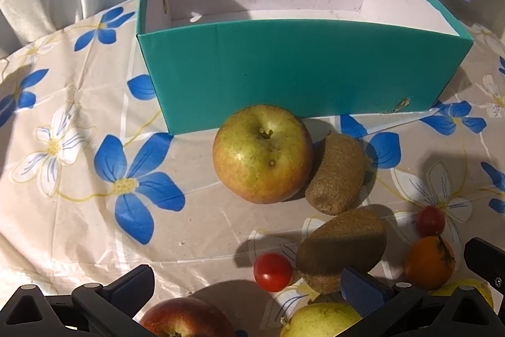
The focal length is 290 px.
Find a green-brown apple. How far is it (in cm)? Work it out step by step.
Location: (261, 147)
Opposite edges: (212, 154), (312, 154)
Span in pixels = 312 - 212 = 100 px
Actual span: about 6.6 cm
Depth = focal length * actual span / span in pixels = 290 * 6.6 / 100 = 19.1 cm
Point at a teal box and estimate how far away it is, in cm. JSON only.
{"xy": [311, 29], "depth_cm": 16.7}
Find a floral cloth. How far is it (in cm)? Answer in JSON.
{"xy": [73, 188], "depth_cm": 22.9}
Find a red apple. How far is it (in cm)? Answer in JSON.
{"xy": [188, 322], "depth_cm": 14.7}
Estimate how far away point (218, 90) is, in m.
0.210
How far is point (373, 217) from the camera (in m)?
0.186
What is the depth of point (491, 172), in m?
0.243
